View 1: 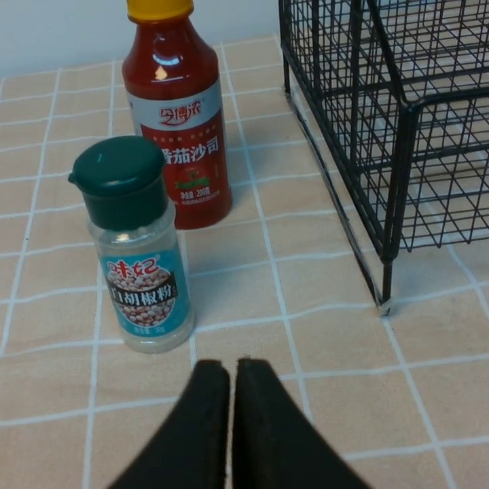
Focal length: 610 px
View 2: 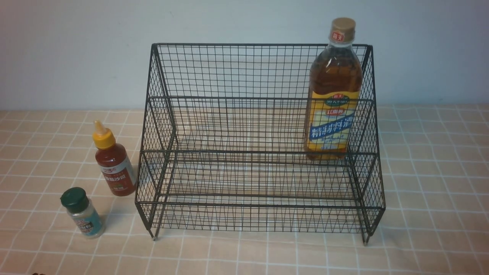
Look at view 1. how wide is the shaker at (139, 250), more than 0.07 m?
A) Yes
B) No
B) No
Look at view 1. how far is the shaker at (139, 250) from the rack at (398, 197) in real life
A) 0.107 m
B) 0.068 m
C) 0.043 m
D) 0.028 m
A) 0.107 m
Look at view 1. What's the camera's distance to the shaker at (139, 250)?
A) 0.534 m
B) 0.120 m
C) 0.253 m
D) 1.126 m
C) 0.253 m
